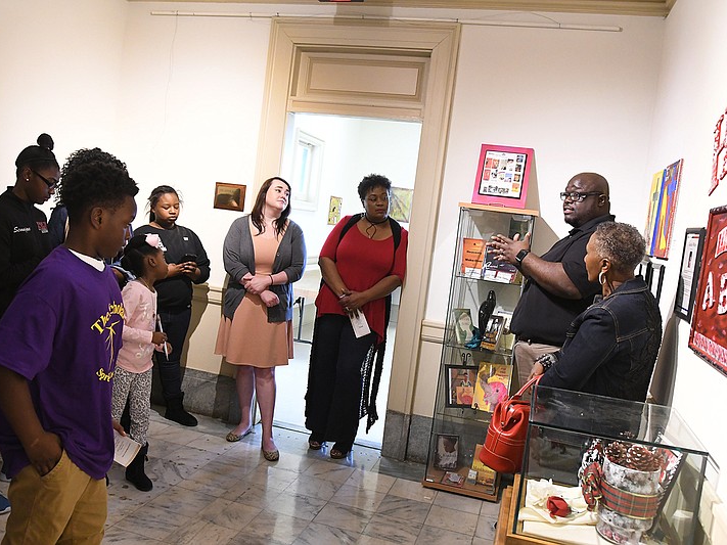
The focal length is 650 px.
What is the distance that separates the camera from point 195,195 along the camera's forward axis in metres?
4.73

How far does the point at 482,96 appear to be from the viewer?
13.4ft

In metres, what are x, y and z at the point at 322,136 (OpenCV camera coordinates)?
(-0.50, -1.68, 8.07)

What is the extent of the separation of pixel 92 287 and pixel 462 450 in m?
2.69

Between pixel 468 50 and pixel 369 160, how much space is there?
5.48m

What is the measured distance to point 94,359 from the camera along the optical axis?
1.83 m

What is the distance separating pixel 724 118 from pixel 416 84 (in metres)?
2.40

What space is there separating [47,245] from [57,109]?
163 centimetres

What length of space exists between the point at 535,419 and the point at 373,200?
2453mm

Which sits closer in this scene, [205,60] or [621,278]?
[621,278]

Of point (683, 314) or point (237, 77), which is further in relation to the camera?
point (237, 77)

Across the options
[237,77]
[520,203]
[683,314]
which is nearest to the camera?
[683,314]

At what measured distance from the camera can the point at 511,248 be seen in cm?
335

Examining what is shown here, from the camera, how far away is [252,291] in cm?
410

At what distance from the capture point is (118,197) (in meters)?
1.89

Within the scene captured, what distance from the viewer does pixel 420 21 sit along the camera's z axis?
164 inches

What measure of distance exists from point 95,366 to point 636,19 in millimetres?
3529

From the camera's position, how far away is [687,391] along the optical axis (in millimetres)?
2217

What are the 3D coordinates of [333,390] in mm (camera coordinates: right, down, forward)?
(-190, 754, 4189)

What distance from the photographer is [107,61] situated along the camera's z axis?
471 cm

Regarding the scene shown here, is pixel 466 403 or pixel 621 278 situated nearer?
pixel 621 278

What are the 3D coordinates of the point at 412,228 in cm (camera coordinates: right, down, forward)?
(32, -28, 419)

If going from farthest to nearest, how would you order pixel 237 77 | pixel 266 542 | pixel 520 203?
1. pixel 237 77
2. pixel 520 203
3. pixel 266 542
